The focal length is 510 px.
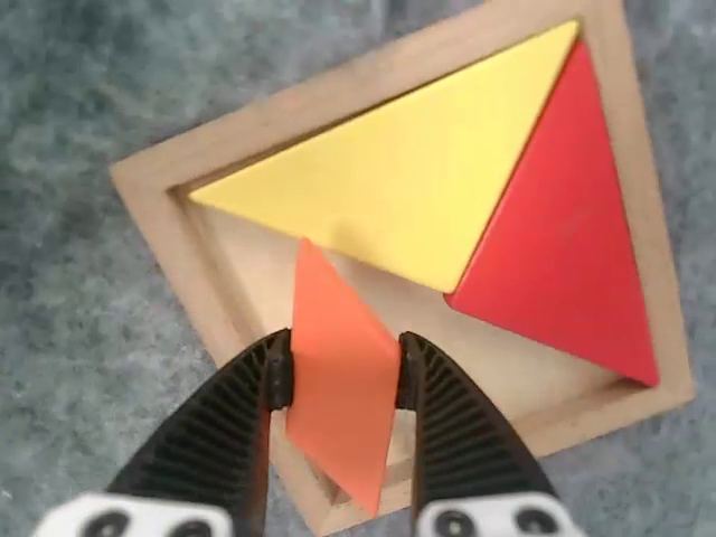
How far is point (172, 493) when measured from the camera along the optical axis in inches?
3.14

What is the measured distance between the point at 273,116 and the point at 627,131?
88 mm

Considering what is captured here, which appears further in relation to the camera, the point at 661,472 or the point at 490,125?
the point at 661,472

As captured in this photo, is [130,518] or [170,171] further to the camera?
[170,171]

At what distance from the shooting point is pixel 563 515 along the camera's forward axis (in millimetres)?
76

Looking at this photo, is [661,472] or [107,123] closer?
[107,123]

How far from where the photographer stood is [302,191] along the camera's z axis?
0.125m

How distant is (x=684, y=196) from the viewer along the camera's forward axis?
0.145 m

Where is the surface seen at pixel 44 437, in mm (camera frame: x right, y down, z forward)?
(-93, 53, 154)

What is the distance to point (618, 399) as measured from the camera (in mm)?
154

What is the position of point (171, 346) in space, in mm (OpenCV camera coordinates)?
(-52, 24, 148)

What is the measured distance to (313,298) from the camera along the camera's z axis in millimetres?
115

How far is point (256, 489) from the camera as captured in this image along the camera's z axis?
0.086m

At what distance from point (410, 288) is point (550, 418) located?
6.2 cm

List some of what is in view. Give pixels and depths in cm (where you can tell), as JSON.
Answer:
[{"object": "square wooden tray", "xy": [157, 186], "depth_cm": 12.6}, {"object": "yellow triangle", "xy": [414, 190], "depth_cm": 12.6}, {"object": "red triangle", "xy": [559, 224], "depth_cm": 13.2}, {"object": "orange parallelogram", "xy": [336, 431]}]

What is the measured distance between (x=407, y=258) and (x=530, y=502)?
6.6 centimetres

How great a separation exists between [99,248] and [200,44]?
0.060 metres

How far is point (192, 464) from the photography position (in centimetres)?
8.6
